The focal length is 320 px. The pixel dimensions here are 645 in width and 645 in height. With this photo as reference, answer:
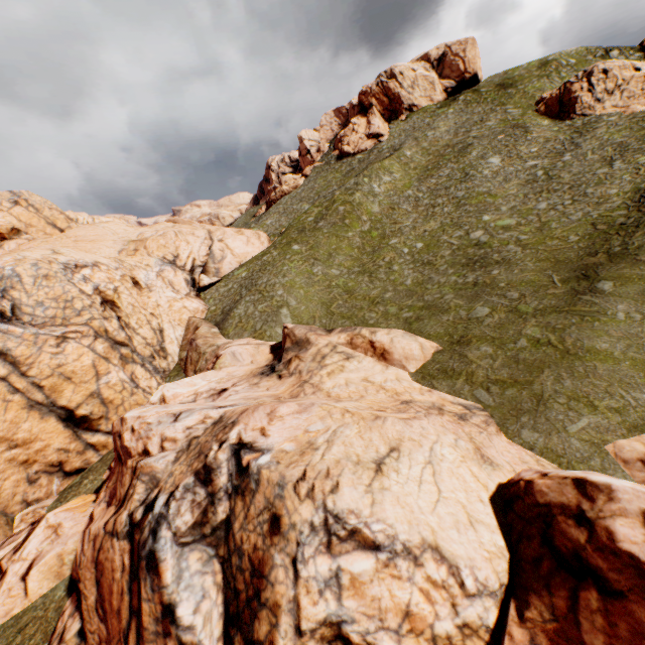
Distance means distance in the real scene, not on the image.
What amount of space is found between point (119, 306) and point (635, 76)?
216 ft

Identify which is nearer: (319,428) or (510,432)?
(319,428)

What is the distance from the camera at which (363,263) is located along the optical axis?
116 feet

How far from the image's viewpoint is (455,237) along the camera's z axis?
32.9 metres

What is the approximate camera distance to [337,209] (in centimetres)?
4438

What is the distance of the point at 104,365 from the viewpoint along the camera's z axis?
24.3 metres

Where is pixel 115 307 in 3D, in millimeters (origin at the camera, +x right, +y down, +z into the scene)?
(-17510, -1235, 27266)

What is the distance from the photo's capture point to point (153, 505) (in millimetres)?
10891

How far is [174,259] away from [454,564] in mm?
39122

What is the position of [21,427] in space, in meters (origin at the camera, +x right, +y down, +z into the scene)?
(-19.43, 6.80, 20.83)

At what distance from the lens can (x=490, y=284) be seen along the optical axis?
24156 millimetres

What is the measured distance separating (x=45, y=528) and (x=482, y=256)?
3532 cm

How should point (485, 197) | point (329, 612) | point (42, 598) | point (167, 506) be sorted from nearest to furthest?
point (329, 612), point (167, 506), point (42, 598), point (485, 197)

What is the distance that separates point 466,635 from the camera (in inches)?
295

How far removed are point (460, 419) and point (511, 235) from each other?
2152cm

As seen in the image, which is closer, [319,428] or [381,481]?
[381,481]

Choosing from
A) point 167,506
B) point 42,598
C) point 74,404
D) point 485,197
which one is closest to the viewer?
point 167,506

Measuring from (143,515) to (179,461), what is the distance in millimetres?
2002

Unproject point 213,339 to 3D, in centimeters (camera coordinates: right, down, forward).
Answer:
(-1009, 153, 2975)

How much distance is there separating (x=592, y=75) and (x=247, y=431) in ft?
207

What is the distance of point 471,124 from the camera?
5575cm

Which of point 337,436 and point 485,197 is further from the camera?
point 485,197

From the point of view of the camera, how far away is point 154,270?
119 ft
